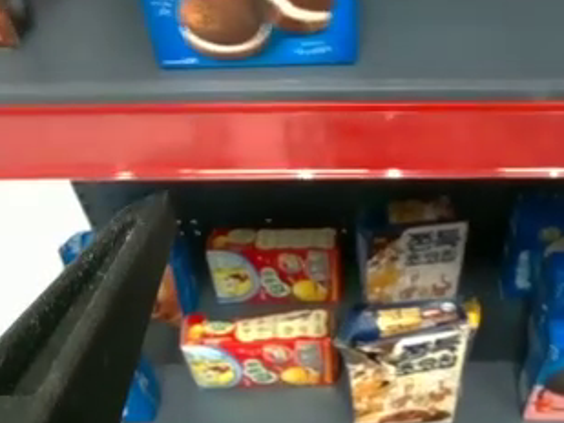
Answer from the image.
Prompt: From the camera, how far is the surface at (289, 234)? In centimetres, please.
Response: ~64.1 centimetres

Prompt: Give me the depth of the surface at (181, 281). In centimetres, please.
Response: ~65.0 centimetres

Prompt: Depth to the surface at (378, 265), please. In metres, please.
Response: ~0.573 metres

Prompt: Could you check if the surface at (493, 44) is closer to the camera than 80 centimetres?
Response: yes

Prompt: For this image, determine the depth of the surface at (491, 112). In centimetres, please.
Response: ~29.1 centimetres

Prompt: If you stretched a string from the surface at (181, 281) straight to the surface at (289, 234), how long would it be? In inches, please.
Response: ~5.0 inches

